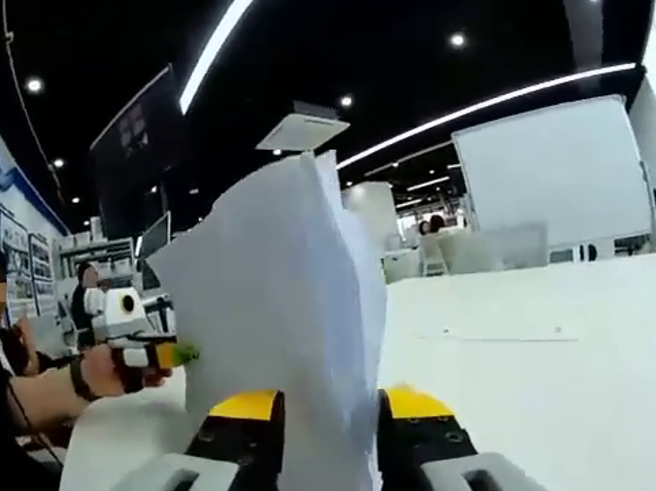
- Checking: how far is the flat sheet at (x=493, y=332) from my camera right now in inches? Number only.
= 15.3
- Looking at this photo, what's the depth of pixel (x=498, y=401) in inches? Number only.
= 8.4
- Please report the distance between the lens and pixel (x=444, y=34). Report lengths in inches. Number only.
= 88.1
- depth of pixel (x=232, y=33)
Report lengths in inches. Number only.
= 61.0
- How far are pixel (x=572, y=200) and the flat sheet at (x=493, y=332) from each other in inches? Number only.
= 37.1
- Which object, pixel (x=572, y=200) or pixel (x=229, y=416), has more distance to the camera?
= pixel (x=572, y=200)
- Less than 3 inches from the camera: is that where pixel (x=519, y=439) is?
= No.
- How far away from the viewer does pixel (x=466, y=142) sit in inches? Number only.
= 44.9
